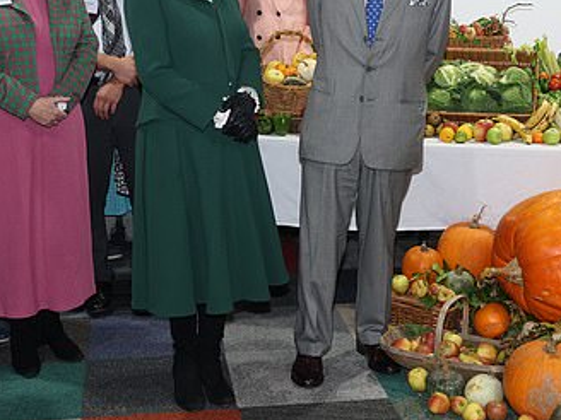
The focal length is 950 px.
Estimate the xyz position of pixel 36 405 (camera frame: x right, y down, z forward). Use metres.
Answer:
(-0.81, 0.65, 3.20)

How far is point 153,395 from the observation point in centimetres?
327

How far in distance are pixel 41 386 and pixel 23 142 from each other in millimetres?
859

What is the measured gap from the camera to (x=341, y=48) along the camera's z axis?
119 inches

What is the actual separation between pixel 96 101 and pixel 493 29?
5.48 ft

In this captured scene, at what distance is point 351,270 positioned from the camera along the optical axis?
4699 mm

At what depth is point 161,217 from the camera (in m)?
2.95

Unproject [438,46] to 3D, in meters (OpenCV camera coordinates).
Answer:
(0.53, -0.55, 3.15)

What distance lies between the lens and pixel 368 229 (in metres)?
3.23

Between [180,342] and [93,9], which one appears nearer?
[180,342]

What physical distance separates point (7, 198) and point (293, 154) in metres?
1.10

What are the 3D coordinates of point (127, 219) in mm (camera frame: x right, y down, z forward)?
(-920, 55, 5731)

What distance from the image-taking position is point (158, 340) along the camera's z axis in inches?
148

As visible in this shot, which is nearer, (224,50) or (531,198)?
(224,50)

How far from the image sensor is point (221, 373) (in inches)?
128

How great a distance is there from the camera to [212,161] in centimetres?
294

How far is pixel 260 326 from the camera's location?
3.89 meters

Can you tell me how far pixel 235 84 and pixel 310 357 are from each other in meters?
1.00

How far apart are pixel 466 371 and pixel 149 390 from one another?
1079 mm

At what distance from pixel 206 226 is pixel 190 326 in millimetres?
372
